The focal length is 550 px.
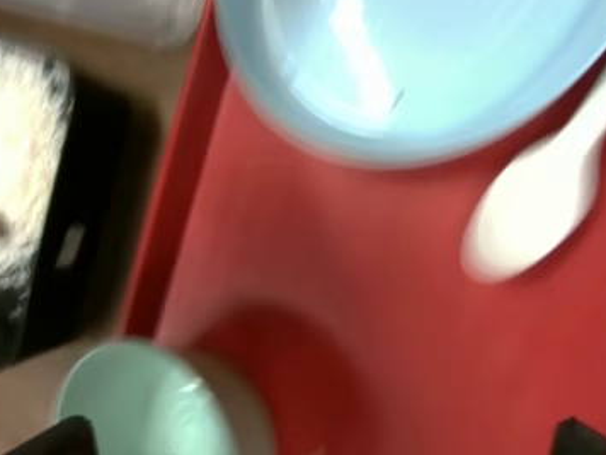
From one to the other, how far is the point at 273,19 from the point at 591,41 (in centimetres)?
14.1

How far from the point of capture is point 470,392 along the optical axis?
0.22 m

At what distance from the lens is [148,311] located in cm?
30.1

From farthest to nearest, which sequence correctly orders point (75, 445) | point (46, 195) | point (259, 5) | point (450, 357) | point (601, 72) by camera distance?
point (46, 195) → point (259, 5) → point (450, 357) → point (601, 72) → point (75, 445)

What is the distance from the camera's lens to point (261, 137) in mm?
274

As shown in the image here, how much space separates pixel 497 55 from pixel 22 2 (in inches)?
12.31

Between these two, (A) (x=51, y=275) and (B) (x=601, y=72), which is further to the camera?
(A) (x=51, y=275)

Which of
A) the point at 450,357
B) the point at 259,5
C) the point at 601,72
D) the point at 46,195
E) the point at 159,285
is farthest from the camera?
the point at 46,195

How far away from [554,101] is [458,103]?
37 mm

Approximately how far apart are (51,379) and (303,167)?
226 mm

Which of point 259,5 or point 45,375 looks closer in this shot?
point 259,5

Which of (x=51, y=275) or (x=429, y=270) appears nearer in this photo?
(x=429, y=270)

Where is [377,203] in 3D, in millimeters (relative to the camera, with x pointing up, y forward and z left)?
(10, 242, -33)

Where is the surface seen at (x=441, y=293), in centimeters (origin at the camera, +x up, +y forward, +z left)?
(-2.8, 22.7, -5.8)

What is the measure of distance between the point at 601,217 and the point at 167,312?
0.714 ft

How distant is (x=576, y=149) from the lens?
19.1 centimetres

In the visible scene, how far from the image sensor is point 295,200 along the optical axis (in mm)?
264

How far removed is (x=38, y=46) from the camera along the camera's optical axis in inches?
14.41

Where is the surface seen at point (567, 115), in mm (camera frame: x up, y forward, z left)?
(42, 201, -98)

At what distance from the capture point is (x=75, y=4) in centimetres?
34.1

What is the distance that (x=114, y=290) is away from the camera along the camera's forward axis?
1.072 ft

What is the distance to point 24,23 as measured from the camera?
0.37 metres

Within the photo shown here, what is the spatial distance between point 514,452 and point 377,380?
62 millimetres
